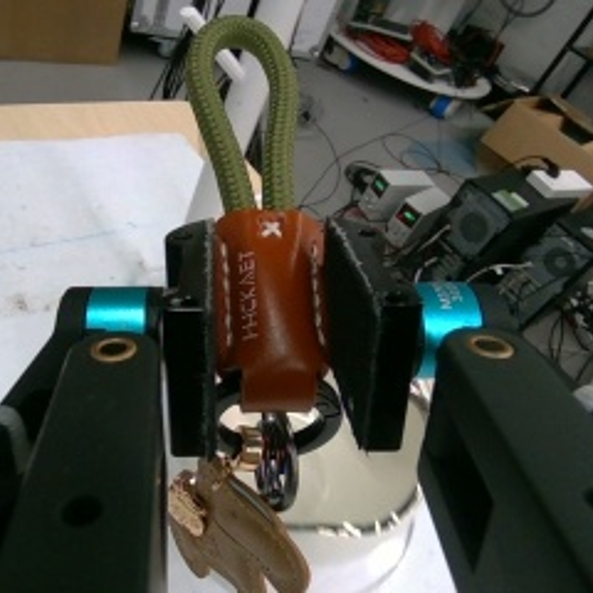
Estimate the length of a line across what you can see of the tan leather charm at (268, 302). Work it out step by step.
Physical size ≈ 4.1 cm
Opposite edges: (265, 210), (273, 407)
Size in the image = √((273 − 265)² + (407 − 210)²) = 197 px
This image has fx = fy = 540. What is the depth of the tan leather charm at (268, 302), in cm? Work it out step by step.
Distance = focal length × physical size / size in the image = 540 × 4.1 / 197 = 11.2 cm
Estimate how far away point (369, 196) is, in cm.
180.9
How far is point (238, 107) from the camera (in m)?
0.28
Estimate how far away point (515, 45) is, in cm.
283.6
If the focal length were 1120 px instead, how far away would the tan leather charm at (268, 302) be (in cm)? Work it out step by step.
Distance = focal length × physical size / size in the image = 1120 × 4.1 / 197 = 23.3 cm
